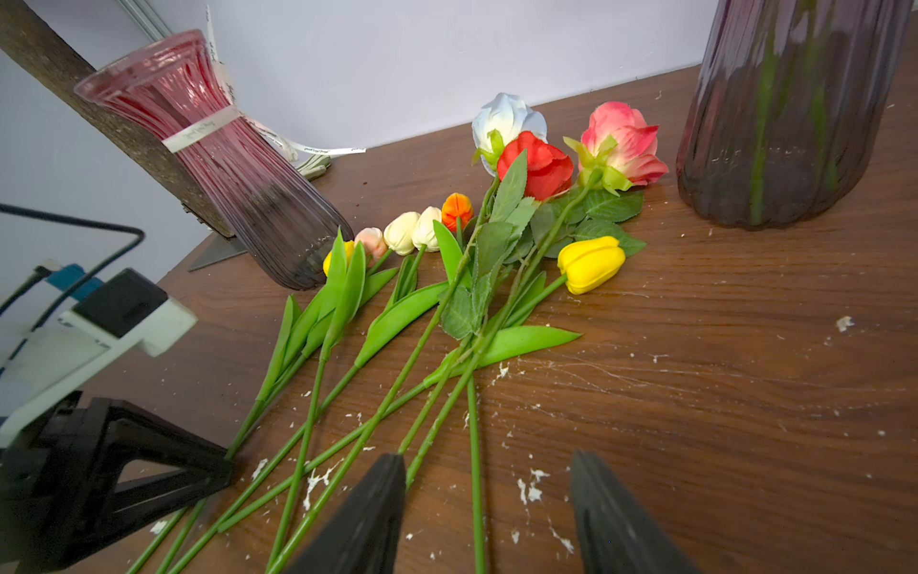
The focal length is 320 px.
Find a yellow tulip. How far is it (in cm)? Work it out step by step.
Position in the image: (591, 259)
Edges: (566, 273), (621, 249)
Apparent size = √((621 − 566)² + (273 − 249)²) = 60 px
True size ≈ 4.1 cm
Depth = focal length × true size / apparent size = 320 × 4.1 / 60 = 21.9 cm
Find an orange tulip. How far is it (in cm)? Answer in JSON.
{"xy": [457, 208], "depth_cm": 32.4}
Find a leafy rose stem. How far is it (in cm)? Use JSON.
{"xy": [371, 425], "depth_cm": 22.9}
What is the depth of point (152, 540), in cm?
24.0
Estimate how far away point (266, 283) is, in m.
0.45
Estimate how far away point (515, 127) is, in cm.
32.2
